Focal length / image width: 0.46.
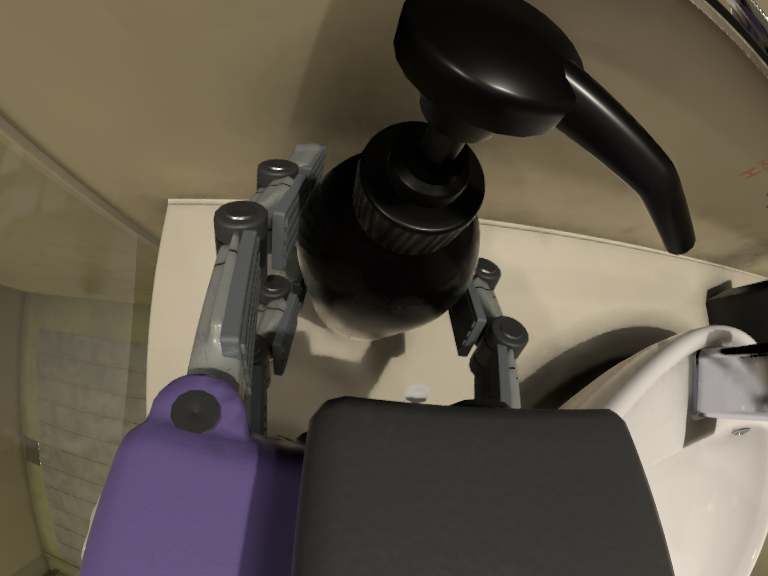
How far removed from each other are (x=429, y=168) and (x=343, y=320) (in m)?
0.067

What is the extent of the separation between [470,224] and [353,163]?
0.130ft

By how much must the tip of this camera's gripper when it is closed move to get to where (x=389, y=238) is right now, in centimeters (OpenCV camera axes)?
(0.4, 0.5, -7.3)

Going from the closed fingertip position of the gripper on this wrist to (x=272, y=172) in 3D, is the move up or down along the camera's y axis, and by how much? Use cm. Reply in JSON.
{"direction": "up", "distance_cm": 2.2}

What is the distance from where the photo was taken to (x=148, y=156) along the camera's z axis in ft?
0.508

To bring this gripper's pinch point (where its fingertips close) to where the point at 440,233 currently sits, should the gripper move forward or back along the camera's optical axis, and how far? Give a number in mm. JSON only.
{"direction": "back", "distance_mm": 80}

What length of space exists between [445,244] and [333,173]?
43mm

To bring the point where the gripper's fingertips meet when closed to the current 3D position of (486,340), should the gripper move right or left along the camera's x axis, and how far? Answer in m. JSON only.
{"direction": "right", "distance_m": 0.037}

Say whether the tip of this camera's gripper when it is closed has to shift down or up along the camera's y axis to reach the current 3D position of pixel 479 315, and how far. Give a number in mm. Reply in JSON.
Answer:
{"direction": "down", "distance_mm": 25}

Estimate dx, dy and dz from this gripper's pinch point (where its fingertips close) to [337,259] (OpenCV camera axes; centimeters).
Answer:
(-1.1, 0.8, -5.7)

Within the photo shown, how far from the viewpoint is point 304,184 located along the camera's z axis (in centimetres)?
11.1

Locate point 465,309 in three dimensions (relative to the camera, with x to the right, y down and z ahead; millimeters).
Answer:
(30, 8, 128)

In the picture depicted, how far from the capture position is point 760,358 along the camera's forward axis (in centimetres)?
12.2

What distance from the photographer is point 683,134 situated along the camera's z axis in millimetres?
111

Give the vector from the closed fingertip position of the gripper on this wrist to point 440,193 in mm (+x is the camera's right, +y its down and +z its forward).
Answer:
(14, -3, -85)

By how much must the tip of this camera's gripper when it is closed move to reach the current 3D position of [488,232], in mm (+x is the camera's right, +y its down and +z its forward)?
(78, -24, 93)

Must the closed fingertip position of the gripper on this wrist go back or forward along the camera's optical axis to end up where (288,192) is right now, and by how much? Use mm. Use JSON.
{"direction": "back", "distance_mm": 53}

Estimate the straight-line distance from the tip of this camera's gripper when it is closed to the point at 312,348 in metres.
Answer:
0.090

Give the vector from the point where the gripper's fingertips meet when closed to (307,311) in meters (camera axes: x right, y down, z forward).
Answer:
(-0.046, 0.031, 0.063)

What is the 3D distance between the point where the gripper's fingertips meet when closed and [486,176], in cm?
8.0
